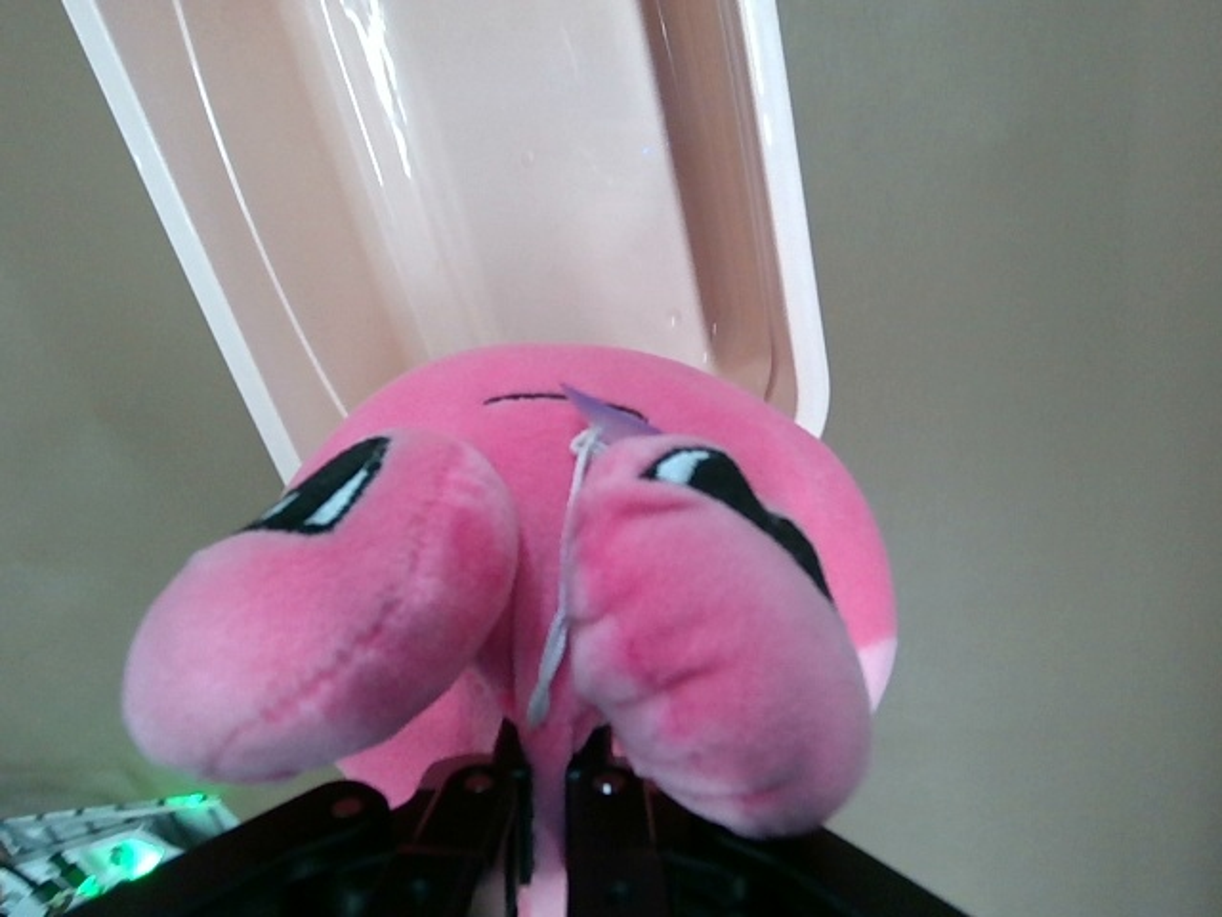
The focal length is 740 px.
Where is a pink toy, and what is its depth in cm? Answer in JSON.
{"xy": [631, 549], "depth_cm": 10.4}
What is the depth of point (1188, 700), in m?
0.518
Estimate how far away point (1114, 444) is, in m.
0.443
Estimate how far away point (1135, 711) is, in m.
0.523
